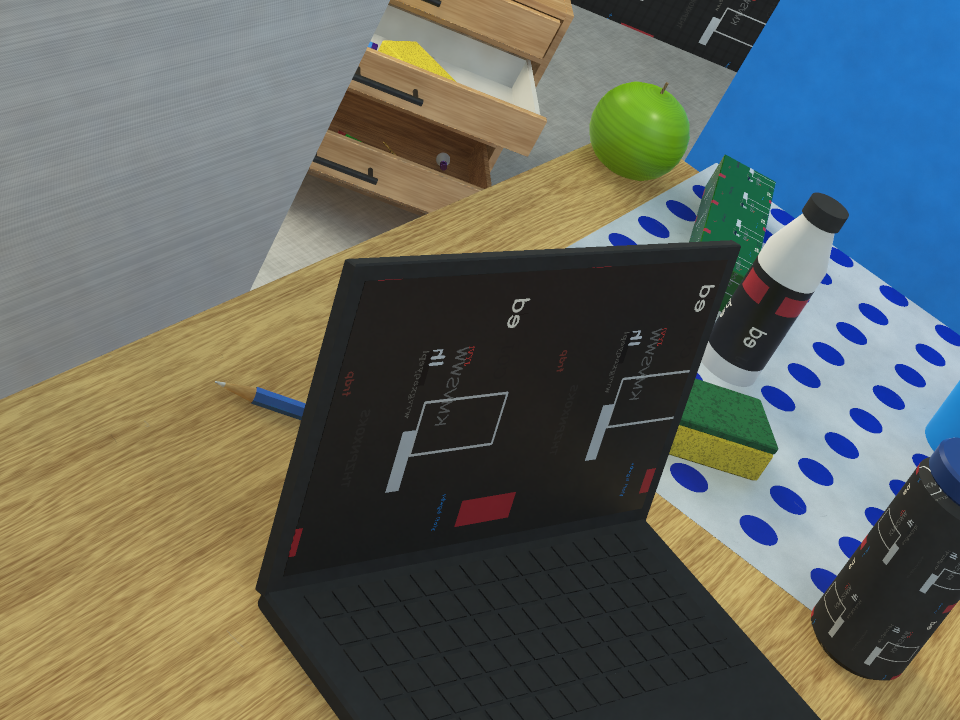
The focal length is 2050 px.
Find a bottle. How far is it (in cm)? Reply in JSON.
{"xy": [773, 293], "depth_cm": 144.2}
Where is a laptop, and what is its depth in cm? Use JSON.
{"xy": [507, 495], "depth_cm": 115.7}
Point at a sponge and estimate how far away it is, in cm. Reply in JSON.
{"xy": [725, 431], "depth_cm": 135.8}
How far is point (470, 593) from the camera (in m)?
1.128
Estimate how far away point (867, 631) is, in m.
1.236
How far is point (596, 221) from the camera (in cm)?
159.4
